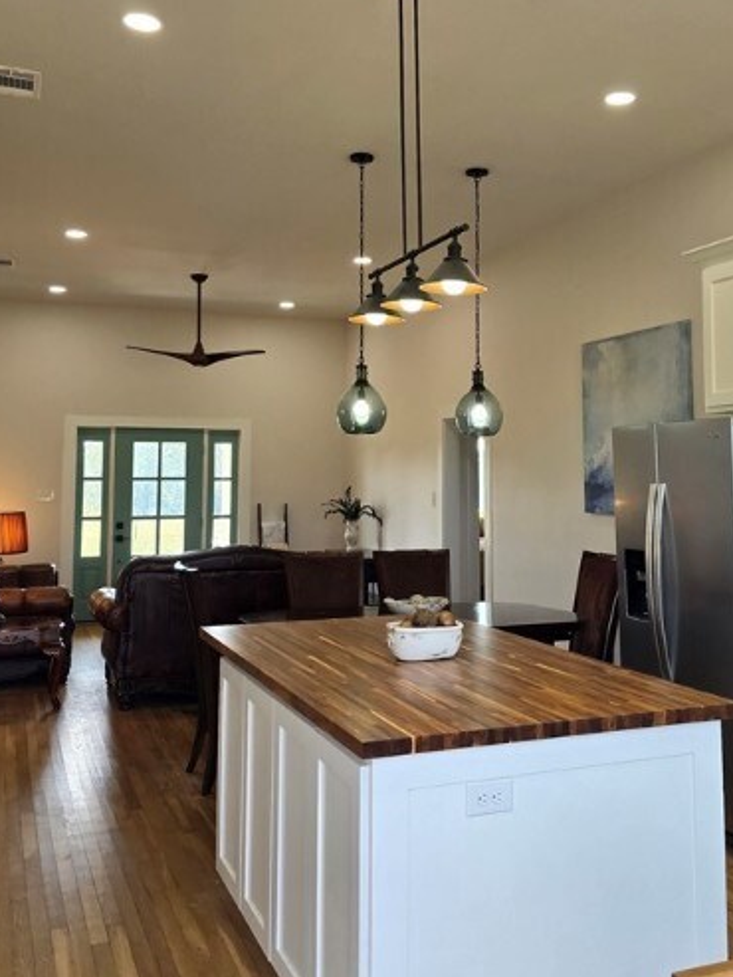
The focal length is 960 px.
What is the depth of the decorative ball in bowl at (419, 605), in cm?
322.1
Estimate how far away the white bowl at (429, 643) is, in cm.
299.2
